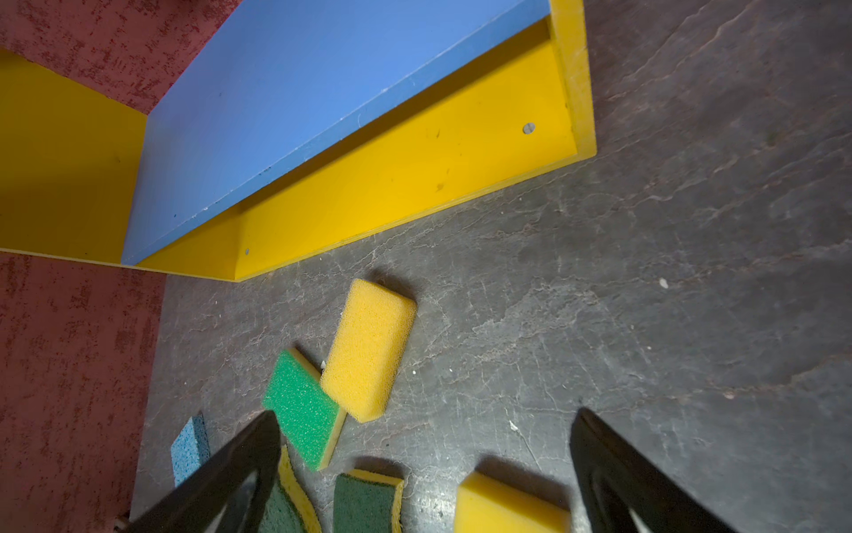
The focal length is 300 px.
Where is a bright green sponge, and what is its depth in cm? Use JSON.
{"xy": [309, 413], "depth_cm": 31.7}
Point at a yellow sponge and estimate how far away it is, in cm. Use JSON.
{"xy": [377, 319], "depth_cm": 28.3}
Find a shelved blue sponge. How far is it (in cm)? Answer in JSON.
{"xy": [191, 448], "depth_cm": 44.0}
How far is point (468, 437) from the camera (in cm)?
24.4
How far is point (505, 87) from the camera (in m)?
0.27
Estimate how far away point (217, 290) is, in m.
0.51
